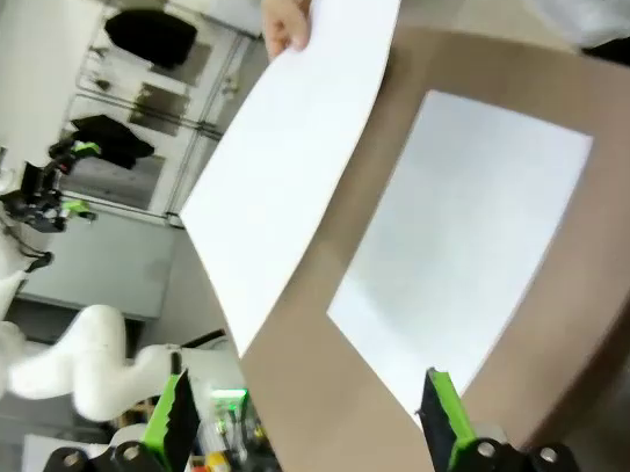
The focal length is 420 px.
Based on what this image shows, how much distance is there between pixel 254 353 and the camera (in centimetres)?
65.3

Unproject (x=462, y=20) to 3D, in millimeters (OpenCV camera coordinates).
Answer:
(611, -898, 1507)

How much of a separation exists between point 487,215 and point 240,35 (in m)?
4.149

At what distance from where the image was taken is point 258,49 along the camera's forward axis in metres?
3.749

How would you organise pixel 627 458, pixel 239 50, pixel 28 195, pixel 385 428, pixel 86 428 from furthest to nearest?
pixel 239 50, pixel 86 428, pixel 28 195, pixel 385 428, pixel 627 458

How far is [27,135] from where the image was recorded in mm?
3453

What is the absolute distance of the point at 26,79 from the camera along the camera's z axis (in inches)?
125.49

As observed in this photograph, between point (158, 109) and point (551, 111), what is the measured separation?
419.9 centimetres

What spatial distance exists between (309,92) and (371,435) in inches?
13.38

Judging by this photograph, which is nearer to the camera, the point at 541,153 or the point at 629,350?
the point at 629,350

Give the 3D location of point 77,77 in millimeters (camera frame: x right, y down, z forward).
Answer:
(-2285, -1567, 3404)

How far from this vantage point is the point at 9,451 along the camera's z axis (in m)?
2.347

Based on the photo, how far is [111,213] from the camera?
424.8 cm

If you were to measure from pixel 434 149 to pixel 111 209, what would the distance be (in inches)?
175.82

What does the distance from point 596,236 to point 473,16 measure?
1.548 metres

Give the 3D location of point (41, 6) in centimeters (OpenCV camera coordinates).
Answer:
(-255.4, -221.0, 291.8)

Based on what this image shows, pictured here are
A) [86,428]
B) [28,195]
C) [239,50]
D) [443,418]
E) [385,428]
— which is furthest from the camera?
[239,50]

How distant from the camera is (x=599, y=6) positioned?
317mm

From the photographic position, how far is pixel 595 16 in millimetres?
333

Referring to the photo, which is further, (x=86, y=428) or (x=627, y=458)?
(x=86, y=428)

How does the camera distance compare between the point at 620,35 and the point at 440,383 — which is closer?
the point at 440,383

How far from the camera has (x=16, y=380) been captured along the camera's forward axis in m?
0.764

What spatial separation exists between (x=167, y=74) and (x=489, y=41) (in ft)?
13.163
